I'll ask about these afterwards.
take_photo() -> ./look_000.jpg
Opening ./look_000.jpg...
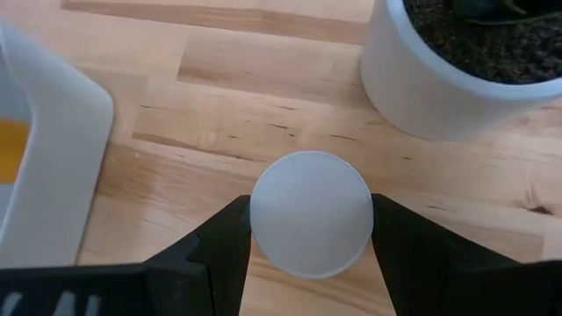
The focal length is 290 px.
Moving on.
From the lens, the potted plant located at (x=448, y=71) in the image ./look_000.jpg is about 11.1 cm away.
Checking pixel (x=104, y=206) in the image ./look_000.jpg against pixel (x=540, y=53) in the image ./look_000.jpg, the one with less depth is pixel (x=540, y=53) in the image ./look_000.jpg.
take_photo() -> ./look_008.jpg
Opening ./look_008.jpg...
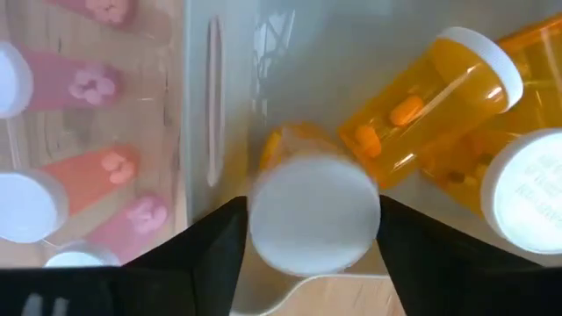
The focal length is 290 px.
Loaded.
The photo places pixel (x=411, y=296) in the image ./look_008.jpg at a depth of 7.9 cm.
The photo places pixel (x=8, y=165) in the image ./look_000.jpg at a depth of 16.0 cm.
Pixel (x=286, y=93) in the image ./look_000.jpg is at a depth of 19.1 cm.
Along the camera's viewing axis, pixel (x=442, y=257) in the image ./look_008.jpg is 6.5 cm out.
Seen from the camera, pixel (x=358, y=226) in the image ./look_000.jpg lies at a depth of 10.4 cm.
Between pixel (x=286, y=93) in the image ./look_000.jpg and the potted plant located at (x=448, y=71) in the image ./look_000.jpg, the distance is 10.2 cm.
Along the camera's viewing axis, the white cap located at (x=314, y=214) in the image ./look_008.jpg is 8.8 cm out.
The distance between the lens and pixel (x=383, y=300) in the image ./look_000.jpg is 16.5 cm.
